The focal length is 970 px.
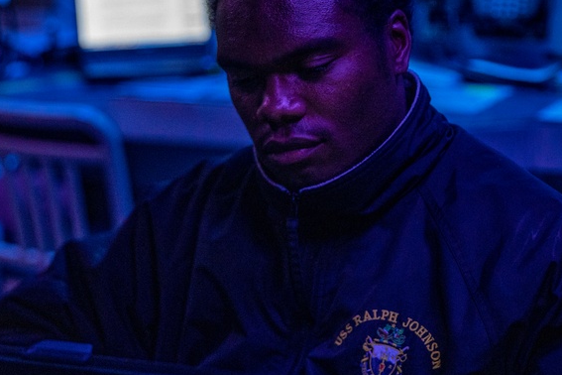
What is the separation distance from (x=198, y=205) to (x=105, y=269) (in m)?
0.14

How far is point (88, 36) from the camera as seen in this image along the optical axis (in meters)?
2.90

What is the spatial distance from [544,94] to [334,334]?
5.59ft

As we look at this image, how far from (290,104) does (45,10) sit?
2.67 m

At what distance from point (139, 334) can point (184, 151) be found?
171 centimetres

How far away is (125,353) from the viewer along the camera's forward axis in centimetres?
118

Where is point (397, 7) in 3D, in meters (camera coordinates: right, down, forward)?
(0.13, -0.20, 1.08)

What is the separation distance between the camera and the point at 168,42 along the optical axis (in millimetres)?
2957

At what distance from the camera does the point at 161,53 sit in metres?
2.94

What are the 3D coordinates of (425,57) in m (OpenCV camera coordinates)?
(0.44, -0.40, 2.96)

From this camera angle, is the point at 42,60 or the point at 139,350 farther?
the point at 42,60

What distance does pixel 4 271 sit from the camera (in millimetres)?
2256

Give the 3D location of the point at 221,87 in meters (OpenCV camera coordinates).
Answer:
(-0.17, -0.28, 2.71)

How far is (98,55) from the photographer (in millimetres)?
2892

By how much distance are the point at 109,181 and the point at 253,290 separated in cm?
88

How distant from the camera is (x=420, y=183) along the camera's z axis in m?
1.07

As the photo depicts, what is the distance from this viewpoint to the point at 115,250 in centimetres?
122

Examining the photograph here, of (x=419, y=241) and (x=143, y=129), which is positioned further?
(x=143, y=129)

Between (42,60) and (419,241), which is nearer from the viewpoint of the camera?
(419,241)

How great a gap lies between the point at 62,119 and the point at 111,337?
797mm

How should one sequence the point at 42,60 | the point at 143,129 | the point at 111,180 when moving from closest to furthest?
the point at 111,180 → the point at 143,129 → the point at 42,60

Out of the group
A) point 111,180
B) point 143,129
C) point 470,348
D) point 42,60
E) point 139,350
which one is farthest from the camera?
point 42,60

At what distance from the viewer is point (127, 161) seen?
9.97 ft
